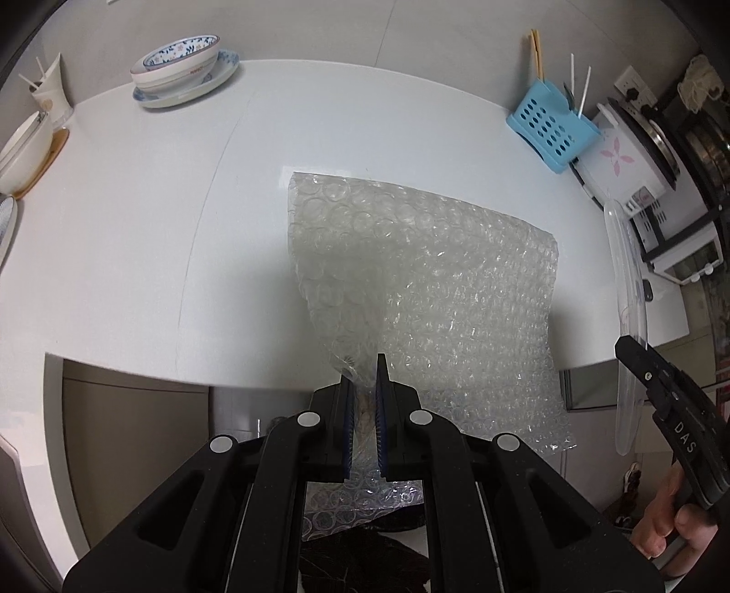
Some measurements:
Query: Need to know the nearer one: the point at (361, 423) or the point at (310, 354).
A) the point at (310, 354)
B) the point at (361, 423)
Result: B
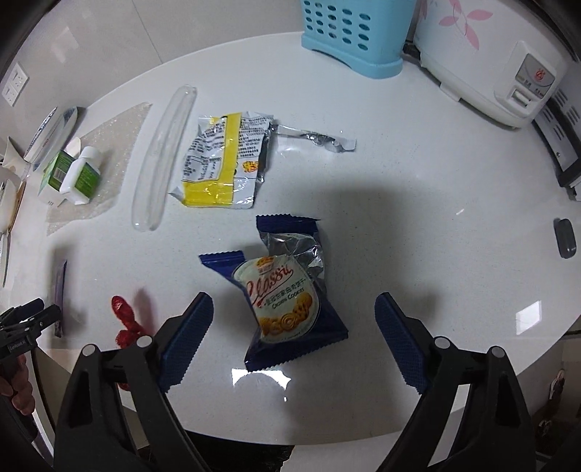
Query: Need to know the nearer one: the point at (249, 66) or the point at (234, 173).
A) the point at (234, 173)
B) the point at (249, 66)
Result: A
